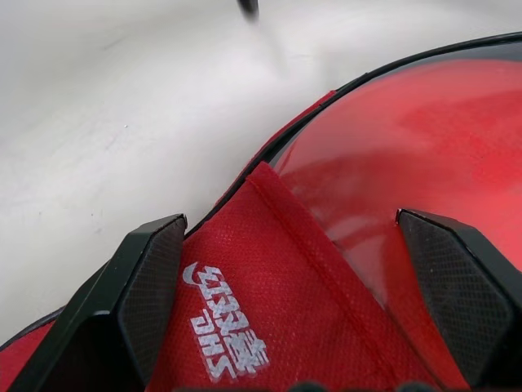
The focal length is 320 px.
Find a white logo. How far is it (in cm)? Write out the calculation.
Pixel: (227, 326)
Edge pixels: (204, 267), (242, 374)
Span in the image = sqrt((242 - 204)^2 + (374 - 267)^2) = 114 px
Real span: about 3.1 cm
Distance from the camera = focal length * real span / span in the image = 320 * 3.1 / 114 = 8.7 cm
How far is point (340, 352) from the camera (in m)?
0.085
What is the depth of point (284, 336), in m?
0.087
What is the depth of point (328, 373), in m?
0.081
